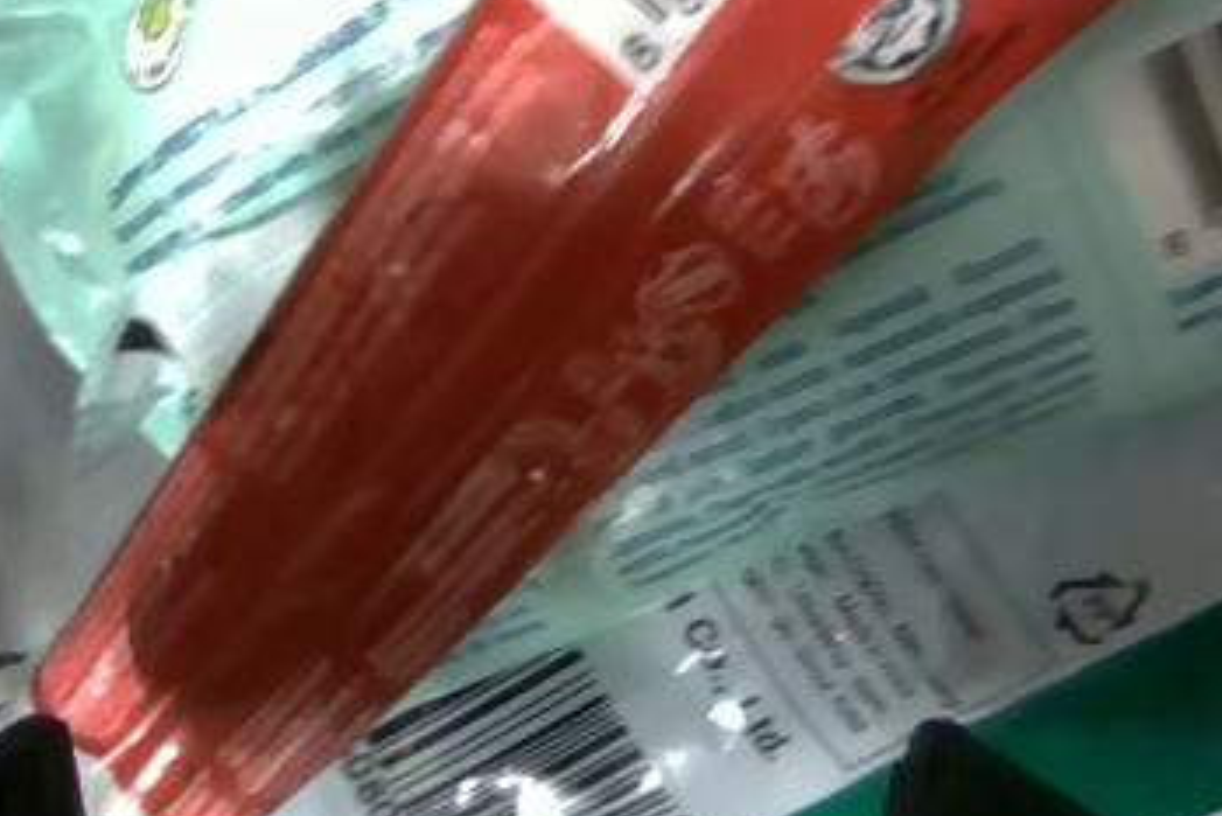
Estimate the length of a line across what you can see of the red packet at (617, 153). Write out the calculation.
Real span ≈ 2.8 cm
Endpoints: (476, 8), (776, 317)
Span in pixels = √((776 − 476)² + (317 − 8)²) = 431 px
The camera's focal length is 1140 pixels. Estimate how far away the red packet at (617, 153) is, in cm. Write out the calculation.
Distance = focal length × real span ÷ span in pixels = 1140 × 2.8 ÷ 431 = 7.4 cm
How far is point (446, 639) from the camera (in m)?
0.09
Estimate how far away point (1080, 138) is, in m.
0.07
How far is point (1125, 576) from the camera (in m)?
0.10
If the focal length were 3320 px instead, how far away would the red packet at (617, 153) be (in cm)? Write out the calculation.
Distance = focal length × real span ÷ span in pixels = 3320 × 2.8 ÷ 431 = 21.6 cm
